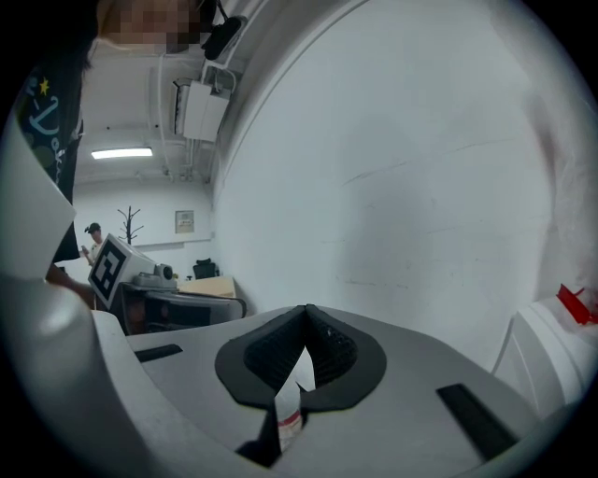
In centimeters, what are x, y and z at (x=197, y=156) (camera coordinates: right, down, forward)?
(-201.0, -151.1, 207.3)

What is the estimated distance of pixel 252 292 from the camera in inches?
40.38

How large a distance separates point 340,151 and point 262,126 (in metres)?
0.753

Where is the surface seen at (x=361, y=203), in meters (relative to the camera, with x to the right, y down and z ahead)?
(0.149, -0.085, 0.351)

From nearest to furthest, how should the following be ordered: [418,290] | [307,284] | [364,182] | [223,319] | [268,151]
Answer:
[223,319] → [418,290] → [364,182] → [307,284] → [268,151]

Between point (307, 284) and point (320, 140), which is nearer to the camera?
point (320, 140)

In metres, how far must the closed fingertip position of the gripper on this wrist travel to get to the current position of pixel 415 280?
0.296

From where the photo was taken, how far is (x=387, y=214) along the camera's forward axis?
11.86 inches

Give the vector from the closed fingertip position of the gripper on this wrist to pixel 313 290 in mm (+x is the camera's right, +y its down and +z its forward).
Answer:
(41, 151, 401)

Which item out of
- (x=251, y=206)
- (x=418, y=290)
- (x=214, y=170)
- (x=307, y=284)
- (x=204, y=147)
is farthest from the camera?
(x=214, y=170)

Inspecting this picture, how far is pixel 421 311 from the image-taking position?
24.0 centimetres

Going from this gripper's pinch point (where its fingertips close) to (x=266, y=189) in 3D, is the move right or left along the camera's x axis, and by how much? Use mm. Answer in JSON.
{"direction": "left", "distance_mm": 201}

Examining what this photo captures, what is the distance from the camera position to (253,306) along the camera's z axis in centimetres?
104.3

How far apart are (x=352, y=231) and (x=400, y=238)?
0.414 ft

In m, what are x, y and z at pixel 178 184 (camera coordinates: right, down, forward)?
(-2.788, -1.159, 2.422)

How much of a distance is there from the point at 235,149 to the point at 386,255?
5.461 feet

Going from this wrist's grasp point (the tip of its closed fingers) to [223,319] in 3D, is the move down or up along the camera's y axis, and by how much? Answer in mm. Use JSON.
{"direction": "down", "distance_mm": 35}

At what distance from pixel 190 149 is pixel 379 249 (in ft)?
10.253

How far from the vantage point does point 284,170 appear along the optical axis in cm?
60.6

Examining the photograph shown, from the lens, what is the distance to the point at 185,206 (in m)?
2.501

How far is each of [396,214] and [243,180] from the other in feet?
3.706

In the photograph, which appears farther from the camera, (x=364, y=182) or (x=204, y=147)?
(x=204, y=147)

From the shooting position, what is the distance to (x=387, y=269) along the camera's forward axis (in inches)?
12.09

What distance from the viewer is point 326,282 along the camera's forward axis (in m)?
0.457

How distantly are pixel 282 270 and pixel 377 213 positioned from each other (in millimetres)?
494

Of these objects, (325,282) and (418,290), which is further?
(325,282)

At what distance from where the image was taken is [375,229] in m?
0.327
